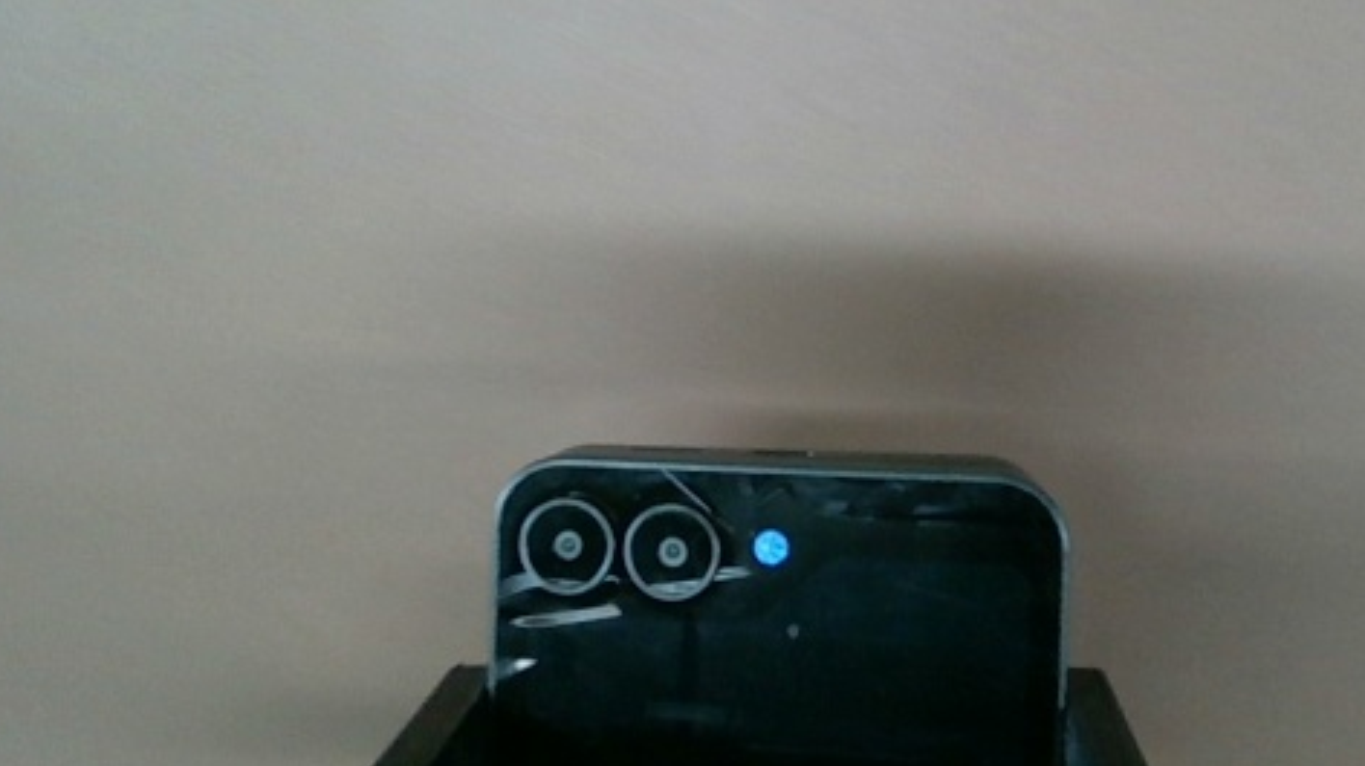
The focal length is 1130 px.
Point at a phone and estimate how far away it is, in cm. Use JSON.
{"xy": [776, 666], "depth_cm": 13.8}
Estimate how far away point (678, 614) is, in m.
0.14
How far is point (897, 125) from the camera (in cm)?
22.3
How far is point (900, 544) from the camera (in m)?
0.14
